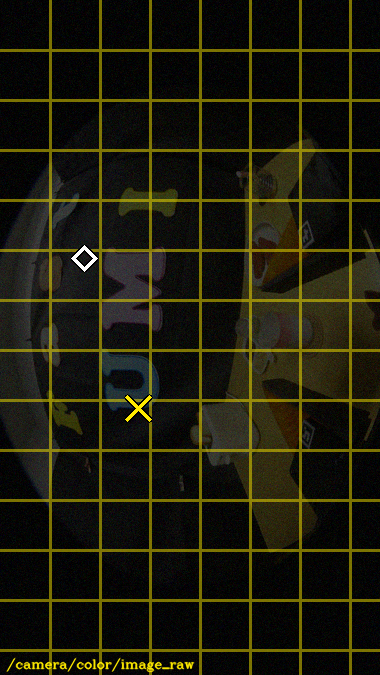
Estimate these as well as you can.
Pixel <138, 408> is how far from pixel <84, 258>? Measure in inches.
29.9 in.
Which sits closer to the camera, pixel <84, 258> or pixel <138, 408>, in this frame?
Pixel <84, 258>.
